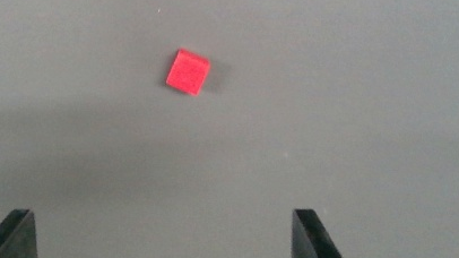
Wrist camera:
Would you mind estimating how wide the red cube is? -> About 0.039 m
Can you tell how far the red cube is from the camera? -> About 0.473 m
